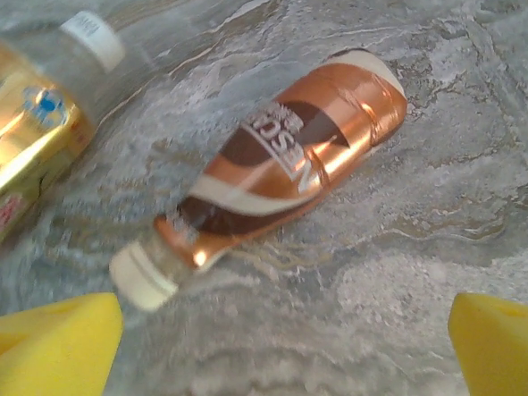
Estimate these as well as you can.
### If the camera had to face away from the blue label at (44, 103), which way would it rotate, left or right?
right

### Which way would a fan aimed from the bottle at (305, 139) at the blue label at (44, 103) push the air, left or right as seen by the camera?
left

